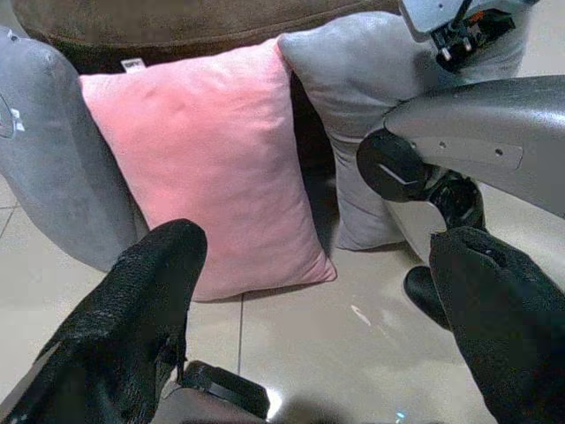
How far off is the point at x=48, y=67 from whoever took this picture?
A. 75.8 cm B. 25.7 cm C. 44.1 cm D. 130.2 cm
C. 44.1 cm
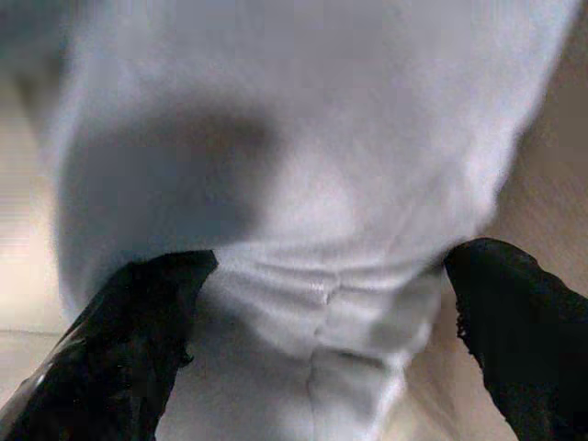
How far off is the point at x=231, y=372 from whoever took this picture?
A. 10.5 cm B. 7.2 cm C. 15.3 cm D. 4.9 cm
A. 10.5 cm
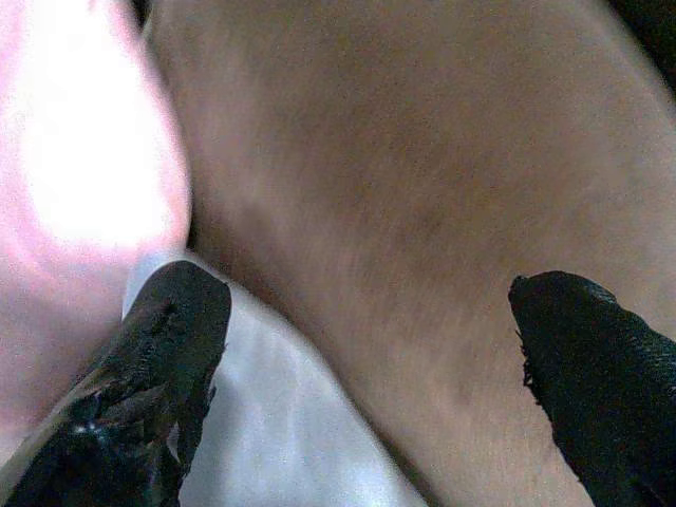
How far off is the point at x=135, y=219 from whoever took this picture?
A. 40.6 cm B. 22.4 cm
B. 22.4 cm
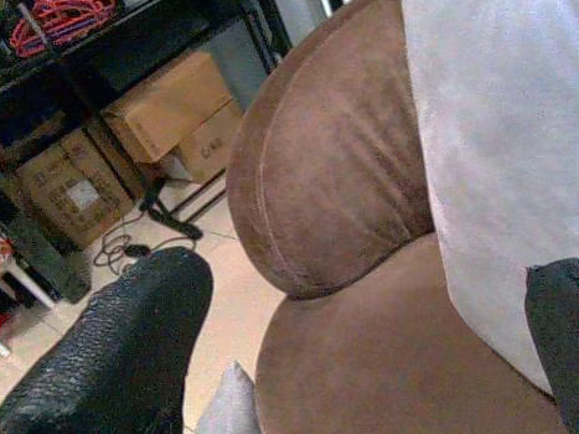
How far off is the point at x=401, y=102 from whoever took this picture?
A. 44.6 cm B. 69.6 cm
B. 69.6 cm
